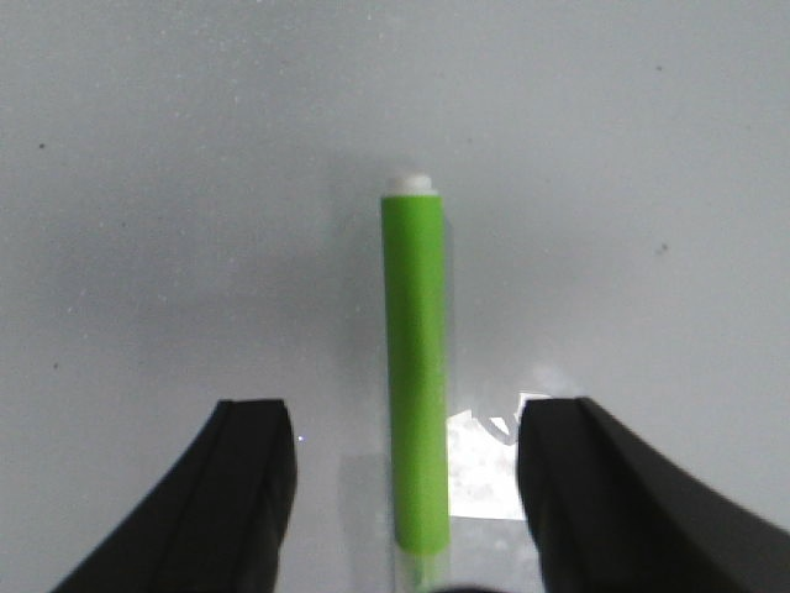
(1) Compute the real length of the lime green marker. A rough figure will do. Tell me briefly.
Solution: close to 11cm
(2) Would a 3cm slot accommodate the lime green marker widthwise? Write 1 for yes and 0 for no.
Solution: 1
